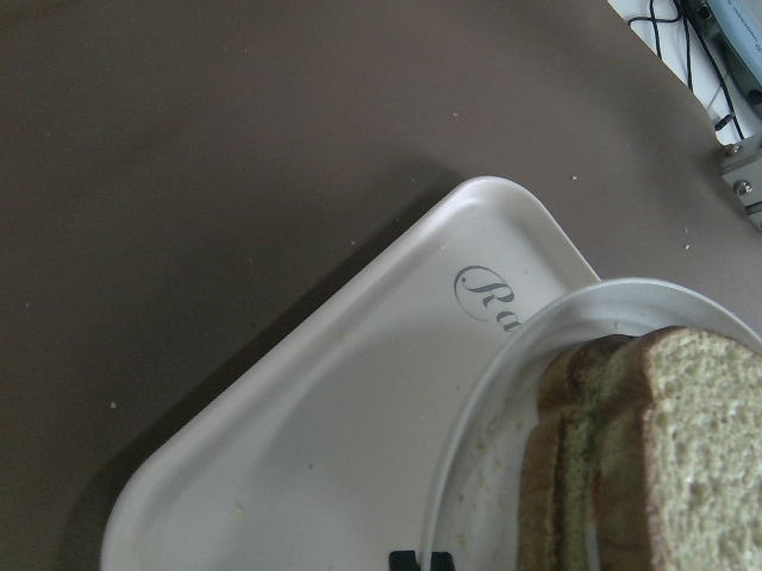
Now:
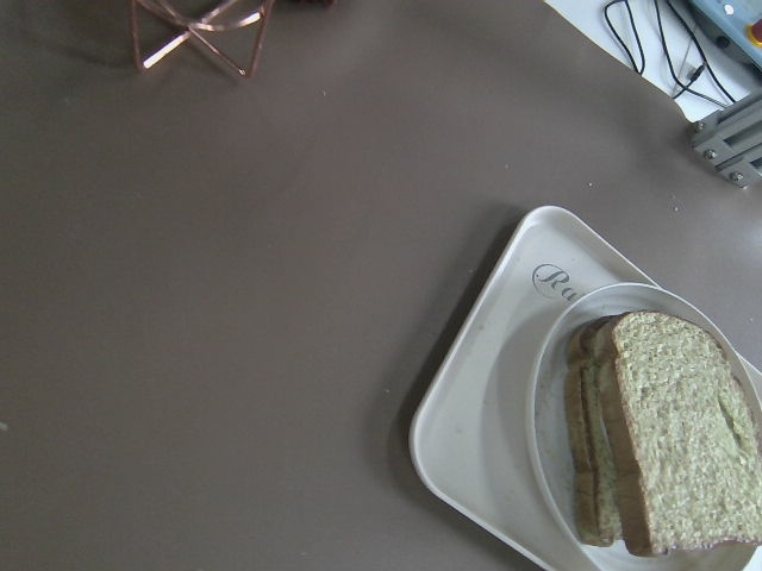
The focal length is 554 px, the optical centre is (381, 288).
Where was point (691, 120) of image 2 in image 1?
[722, 143]
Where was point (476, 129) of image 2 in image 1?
[420, 46]
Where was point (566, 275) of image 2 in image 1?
[510, 291]
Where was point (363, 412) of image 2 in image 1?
[52, 438]
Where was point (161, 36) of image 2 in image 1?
out of view
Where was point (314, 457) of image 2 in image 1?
out of view
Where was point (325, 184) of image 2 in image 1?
[127, 34]
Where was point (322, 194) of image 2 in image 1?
[114, 45]
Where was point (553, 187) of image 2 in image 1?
[518, 162]
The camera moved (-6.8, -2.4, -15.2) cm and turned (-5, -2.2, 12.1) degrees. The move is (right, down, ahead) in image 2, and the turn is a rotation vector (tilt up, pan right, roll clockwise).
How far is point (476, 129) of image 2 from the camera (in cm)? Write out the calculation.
Same point in image 1: (420, 46)
Lens distortion: small
Corrected for the turn = (420, 46) rotated by (5, 2.2, -12.1) degrees = (384, -19)
Disparity in y = -19 - 129 = -148 px
Pixels from centre = -19 - 288 = -307 px
Depth = (focal length * move down - pixels from centre * move ahead) / disparity = (554 * (-2.4) - (-307) * (-15.2)) / (-148) = (-1329.6 - 4666.4) / (-148) = -5996 / (-148) = 40.5 cm
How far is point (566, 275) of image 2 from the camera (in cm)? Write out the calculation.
Same point in image 1: (510, 291)
Lens distortion: small
Corrected for the turn = (510, 291) rotated by (5, 2.2, -12.1) degrees = (526, 213)
Disparity in y = 213 - 275 = -62 px
Pixels from centre = 213 - 288 = -75 px
Depth = (focal length * move down - pixels from centre * move ahead) / disparity = (554 * (-2.4) - (-75) * (-15.2)) / (-62) = (-1329.6 - 1140) / (-62) = -2469.6 / (-62) = 39.8 cm
